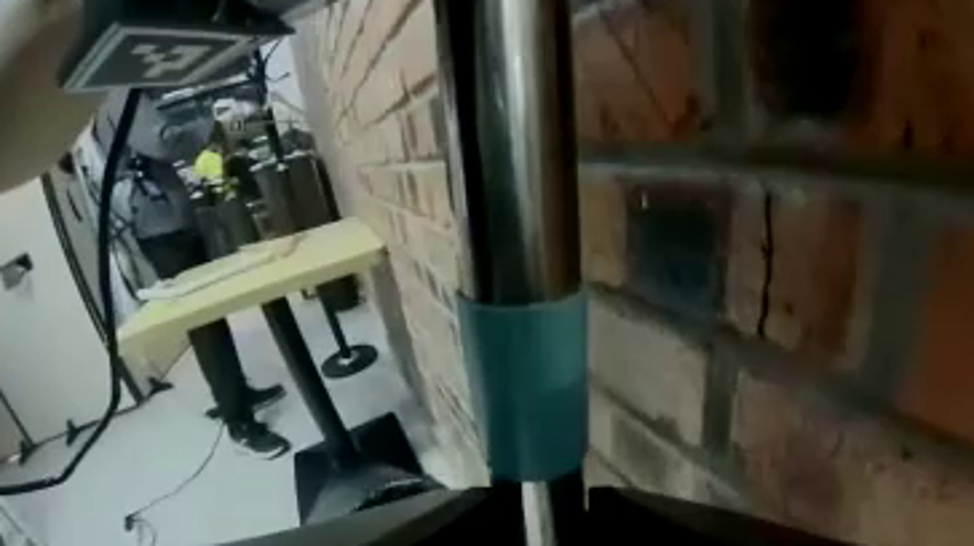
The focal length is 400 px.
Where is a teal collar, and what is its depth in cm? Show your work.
Location: (528, 381)
Edges: (472, 393), (584, 385)
Size in pixels = √((584 - 472)² + (393 - 385)²) = 112 px
True size ≈ 2.6 cm
Distance = focal length · true size / size in pixels = 400 · 2.6 / 112 = 9.3 cm
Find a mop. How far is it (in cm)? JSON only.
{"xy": [501, 22], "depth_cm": 6.4}
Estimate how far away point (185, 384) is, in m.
2.20
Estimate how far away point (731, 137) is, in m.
0.10
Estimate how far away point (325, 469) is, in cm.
131.6
